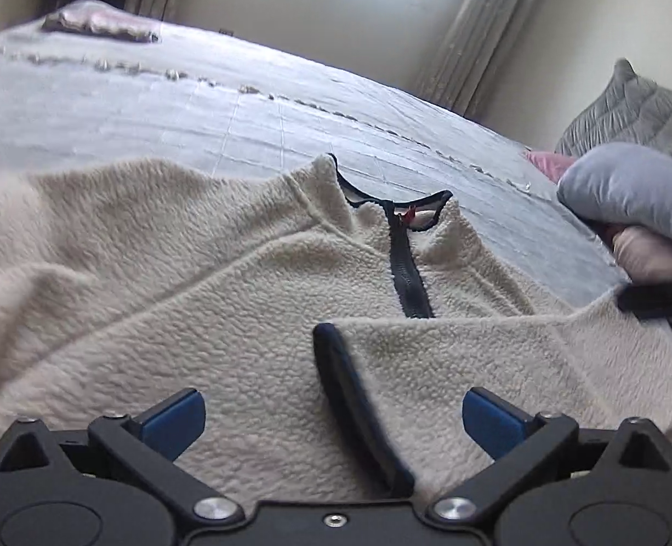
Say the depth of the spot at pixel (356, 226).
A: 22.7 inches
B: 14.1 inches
B
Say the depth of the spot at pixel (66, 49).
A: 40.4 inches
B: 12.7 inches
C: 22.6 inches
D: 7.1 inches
C
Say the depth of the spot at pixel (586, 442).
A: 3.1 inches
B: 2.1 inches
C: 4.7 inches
A
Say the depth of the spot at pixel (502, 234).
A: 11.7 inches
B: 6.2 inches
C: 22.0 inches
C
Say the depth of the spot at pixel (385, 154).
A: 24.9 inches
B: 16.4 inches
A
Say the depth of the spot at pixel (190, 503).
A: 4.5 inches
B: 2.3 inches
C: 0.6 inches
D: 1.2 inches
B
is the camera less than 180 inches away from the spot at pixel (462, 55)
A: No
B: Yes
B
